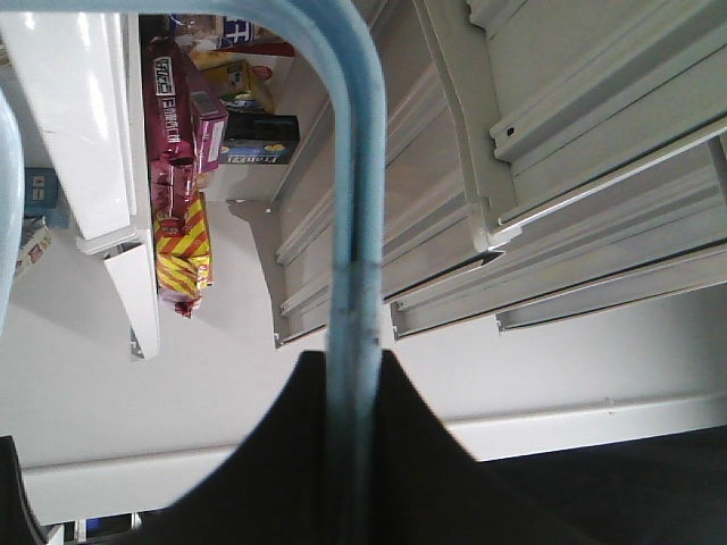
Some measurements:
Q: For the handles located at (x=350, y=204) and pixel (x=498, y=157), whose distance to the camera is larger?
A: pixel (x=498, y=157)
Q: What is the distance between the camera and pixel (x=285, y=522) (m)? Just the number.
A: 0.061
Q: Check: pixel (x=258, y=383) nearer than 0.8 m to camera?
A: Nope
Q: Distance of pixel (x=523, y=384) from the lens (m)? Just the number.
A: 1.543
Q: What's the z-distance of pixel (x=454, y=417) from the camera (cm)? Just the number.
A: 147.5
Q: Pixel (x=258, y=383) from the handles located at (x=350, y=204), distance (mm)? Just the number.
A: 1325
